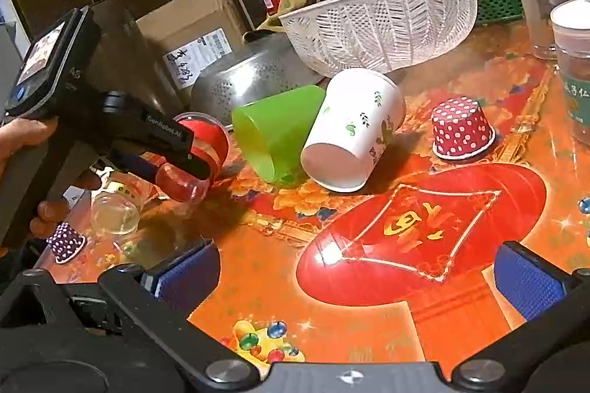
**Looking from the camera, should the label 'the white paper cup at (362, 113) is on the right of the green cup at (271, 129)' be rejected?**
no

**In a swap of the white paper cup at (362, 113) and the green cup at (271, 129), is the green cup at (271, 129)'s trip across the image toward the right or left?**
right

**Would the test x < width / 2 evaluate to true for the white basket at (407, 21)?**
no

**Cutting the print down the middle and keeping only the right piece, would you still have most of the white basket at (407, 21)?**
yes

